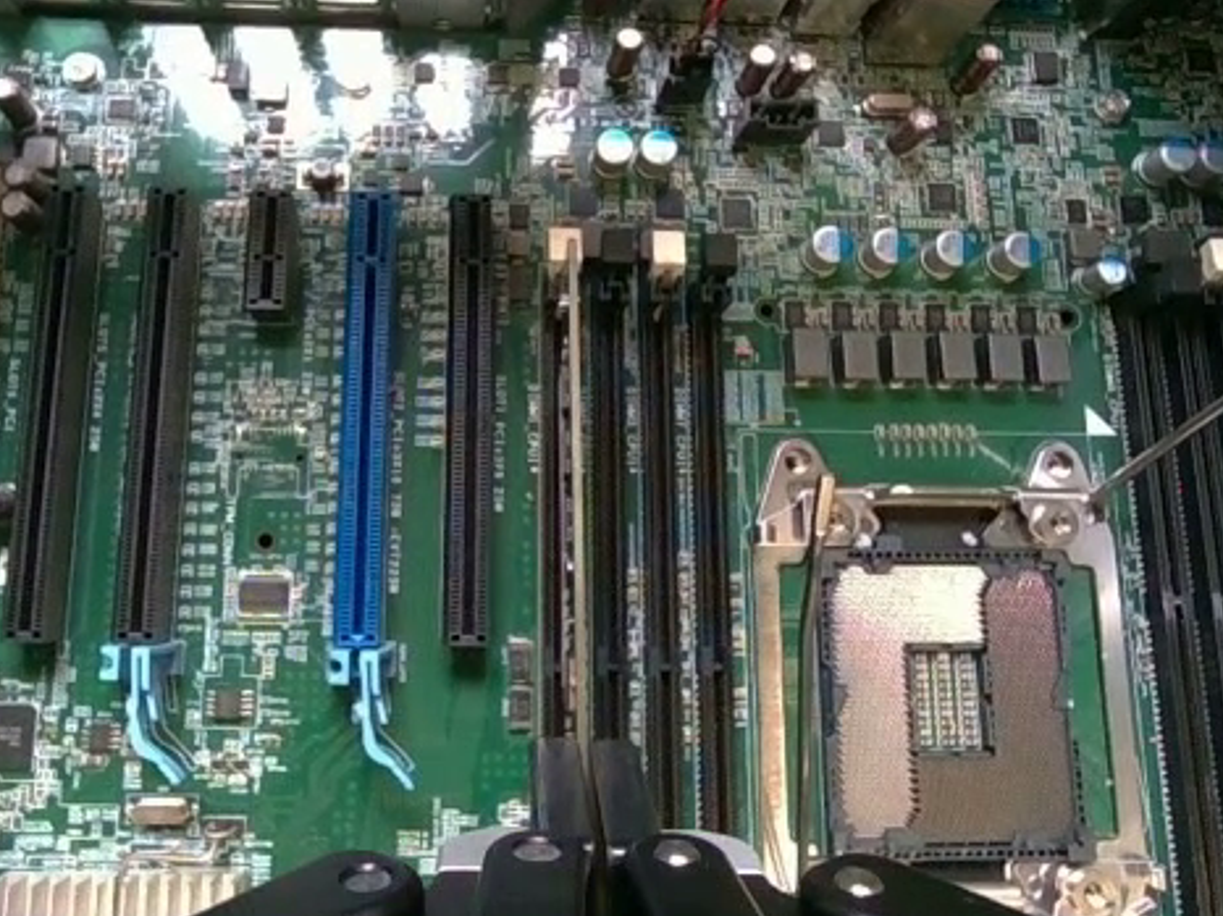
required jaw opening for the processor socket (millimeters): 50
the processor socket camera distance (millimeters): 203
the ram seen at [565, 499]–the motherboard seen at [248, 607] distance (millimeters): 66
